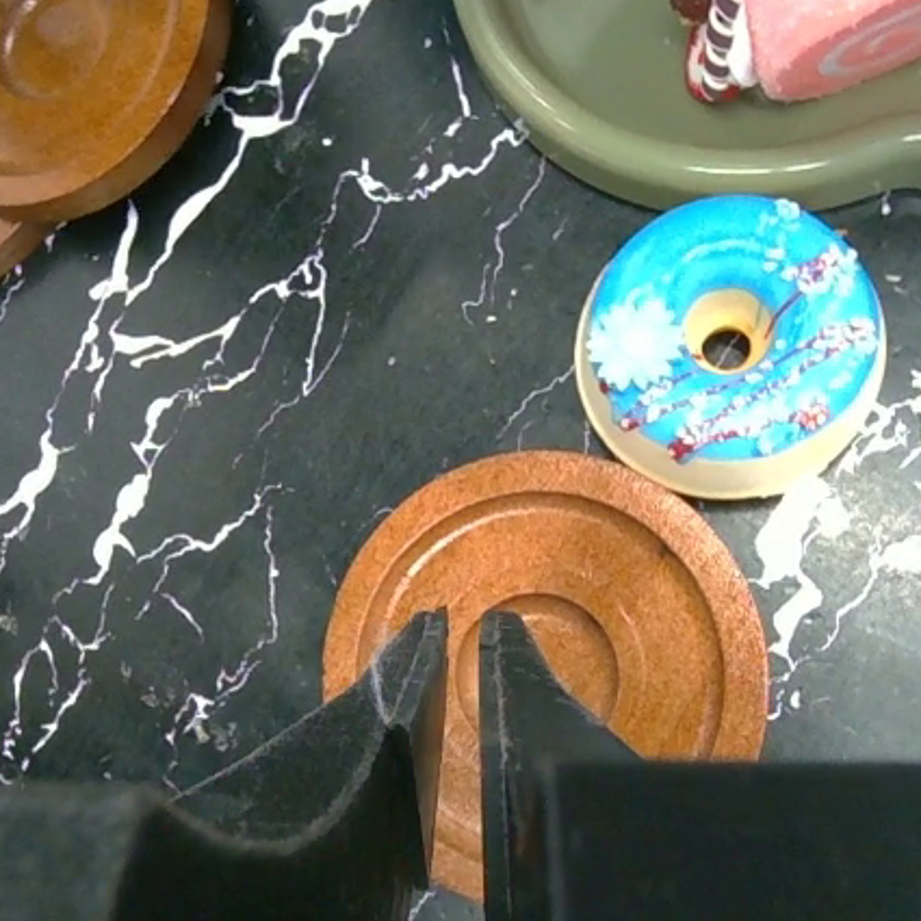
The blue donut sits, compared with the brown saucer at (55, 92), to the right in the photo.
Toward the blue donut, the brown saucer at (55, 92) must move in the image in this vertical direction: down.
